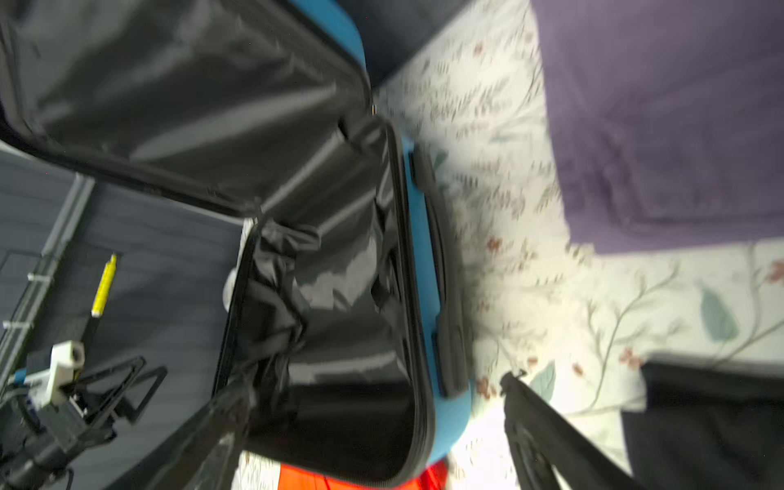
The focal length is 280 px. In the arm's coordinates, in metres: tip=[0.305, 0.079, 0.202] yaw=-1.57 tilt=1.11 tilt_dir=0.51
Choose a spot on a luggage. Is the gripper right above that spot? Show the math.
Luggage: pixel (208, 103)
Where the gripper would land: (543, 382)
Offset right in the picture ≈ -0.211 m
Offset up in the picture ≈ 0.265 m
Picture right, in the arm's axes = (cos(yaw), sin(yaw)) = (cos(-1.57), sin(-1.57)) = (0.001, -1.000)
Picture up, in the arm's axes = (-sin(yaw), cos(yaw)) = (1.000, 0.001)
Move = offset right × picture right + offset up × picture up = -0.211 × (0.001, -1.000) + 0.265 × (1.000, 0.001) = (0.265, 0.211) m
Goal = tip + move = (0.305, 0.079) + (0.265, 0.211) = (0.570, 0.290) m
Distance to move = √(0.265² + 0.211²) = 0.339 m
Lined up (within 0.02 m)? 0.339 ≥ 0.02, so no
